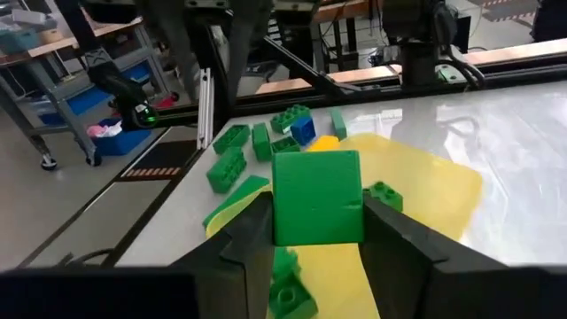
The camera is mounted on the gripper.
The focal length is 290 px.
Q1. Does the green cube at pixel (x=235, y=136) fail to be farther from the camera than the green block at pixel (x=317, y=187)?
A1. no

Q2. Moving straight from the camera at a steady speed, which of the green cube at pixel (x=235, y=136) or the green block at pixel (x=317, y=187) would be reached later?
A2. the green cube

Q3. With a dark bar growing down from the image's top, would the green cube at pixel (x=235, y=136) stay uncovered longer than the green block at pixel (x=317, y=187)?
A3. no

